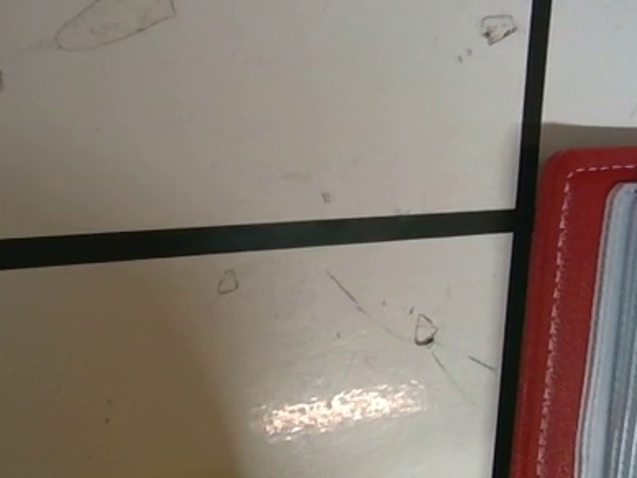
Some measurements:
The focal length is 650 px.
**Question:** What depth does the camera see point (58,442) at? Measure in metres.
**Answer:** 0.085 metres.

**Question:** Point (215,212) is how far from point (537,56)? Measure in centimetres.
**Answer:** 5.8 centimetres.

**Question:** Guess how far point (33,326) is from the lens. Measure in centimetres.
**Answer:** 8.2 centimetres.

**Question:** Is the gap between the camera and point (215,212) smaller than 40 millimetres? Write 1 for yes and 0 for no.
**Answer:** 0

